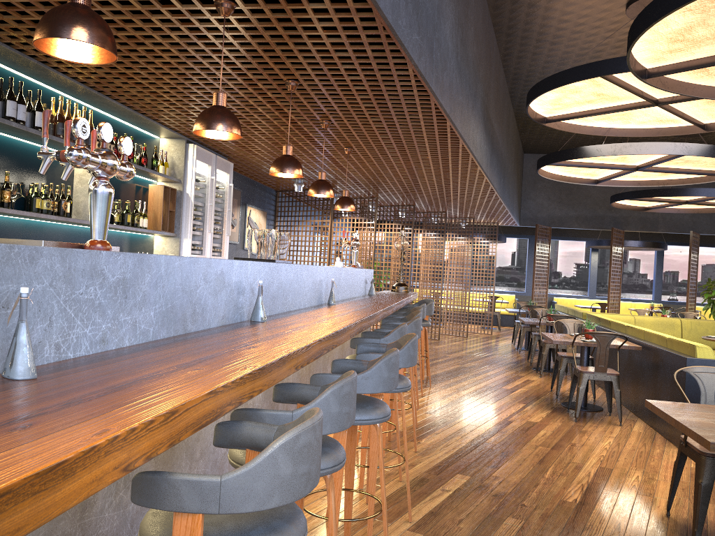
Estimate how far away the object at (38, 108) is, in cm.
445.7
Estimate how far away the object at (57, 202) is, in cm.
486.6
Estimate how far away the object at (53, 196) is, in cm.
473.9
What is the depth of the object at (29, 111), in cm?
449.5
